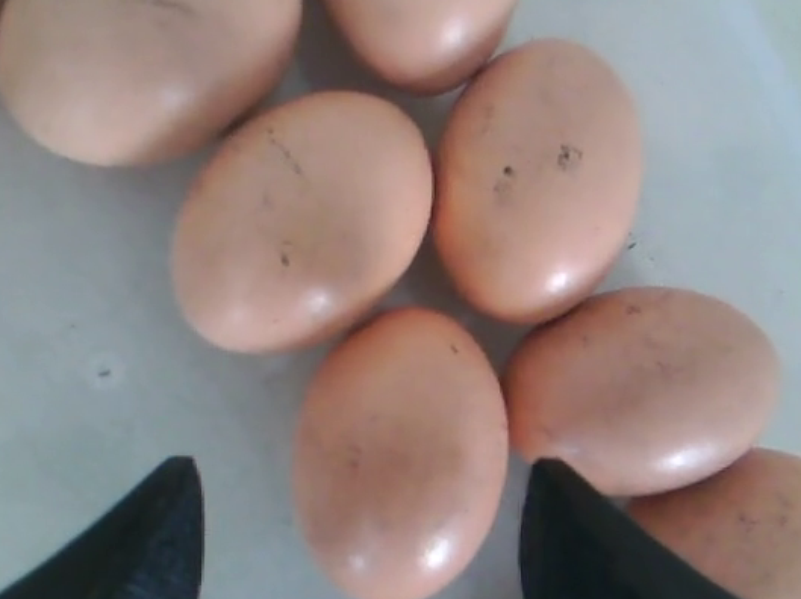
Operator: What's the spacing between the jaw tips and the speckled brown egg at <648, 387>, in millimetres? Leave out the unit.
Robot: 56
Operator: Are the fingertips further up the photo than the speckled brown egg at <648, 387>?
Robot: no
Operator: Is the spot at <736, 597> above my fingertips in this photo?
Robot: no
